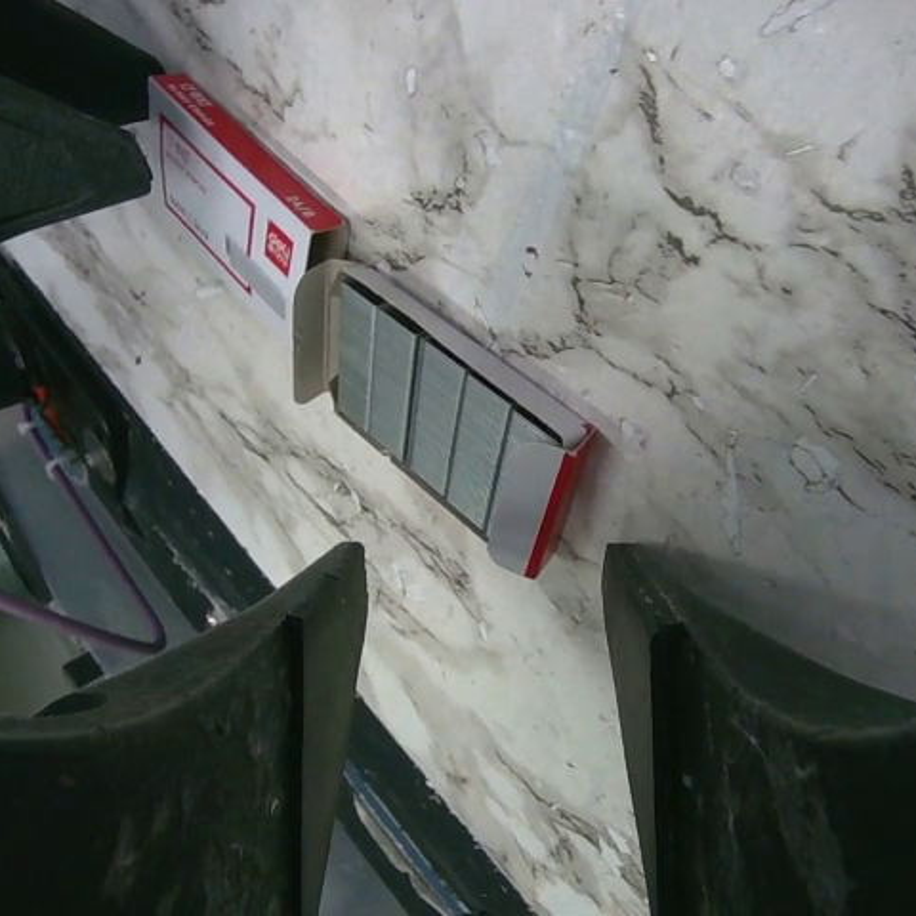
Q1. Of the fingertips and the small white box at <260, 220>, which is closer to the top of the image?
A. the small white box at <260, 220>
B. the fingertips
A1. A.

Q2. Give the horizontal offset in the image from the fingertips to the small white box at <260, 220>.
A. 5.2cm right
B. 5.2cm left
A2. B.

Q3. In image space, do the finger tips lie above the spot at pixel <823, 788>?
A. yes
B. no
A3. A.

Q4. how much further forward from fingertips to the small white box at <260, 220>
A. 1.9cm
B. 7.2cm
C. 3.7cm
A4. B.

